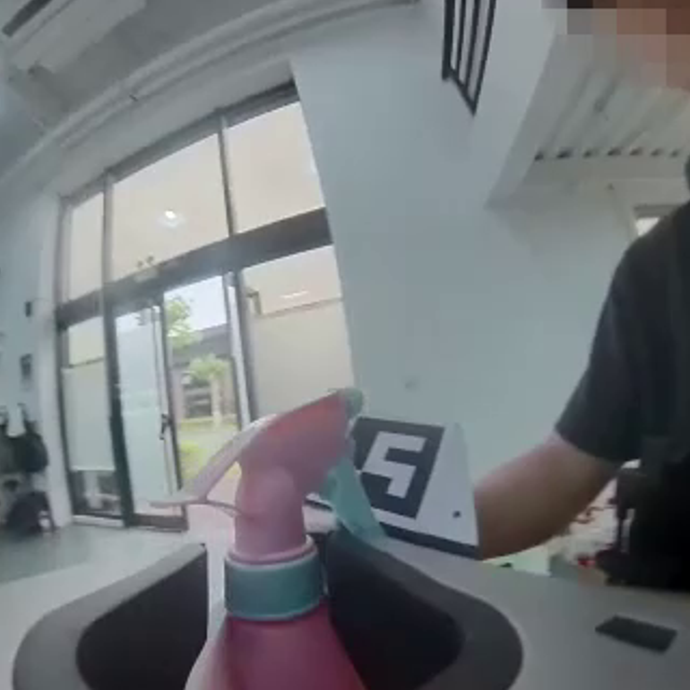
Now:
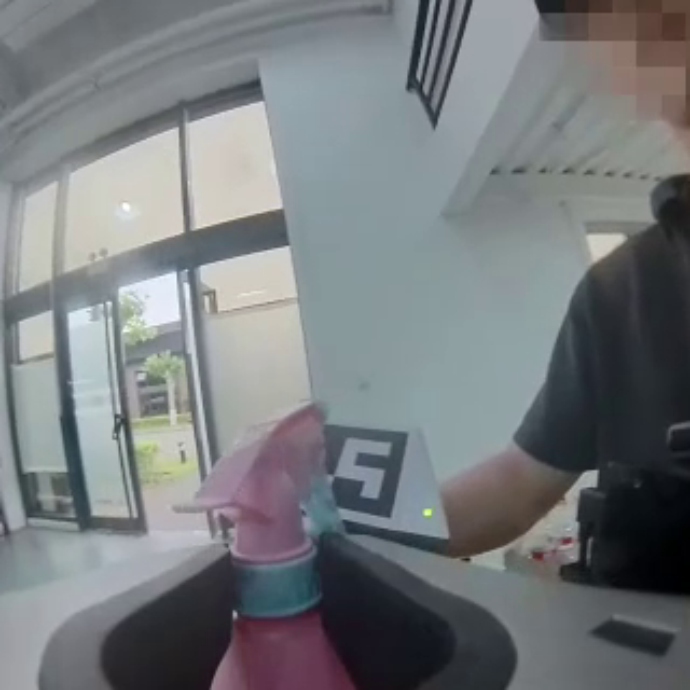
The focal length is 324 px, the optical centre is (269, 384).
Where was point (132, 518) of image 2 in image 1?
[175, 516]
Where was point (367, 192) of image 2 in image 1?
[408, 188]
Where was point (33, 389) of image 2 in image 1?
[82, 391]
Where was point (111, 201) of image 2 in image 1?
[155, 209]
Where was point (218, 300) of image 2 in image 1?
[263, 302]
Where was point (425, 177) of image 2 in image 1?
[467, 170]
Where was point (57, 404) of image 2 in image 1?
[105, 405]
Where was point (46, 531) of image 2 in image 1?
[91, 527]
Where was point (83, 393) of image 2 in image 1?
[130, 395]
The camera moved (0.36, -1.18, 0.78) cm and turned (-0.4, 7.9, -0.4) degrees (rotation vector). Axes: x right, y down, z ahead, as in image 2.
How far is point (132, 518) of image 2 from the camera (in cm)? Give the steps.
In image 1: (175, 516)
Lens distortion: too large to triangulate
Depth by eye ≈ 274.4 cm
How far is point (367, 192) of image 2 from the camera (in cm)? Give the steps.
In image 1: (408, 188)
Lens distortion: too large to triangulate
Depth by eye ≈ 209.1 cm
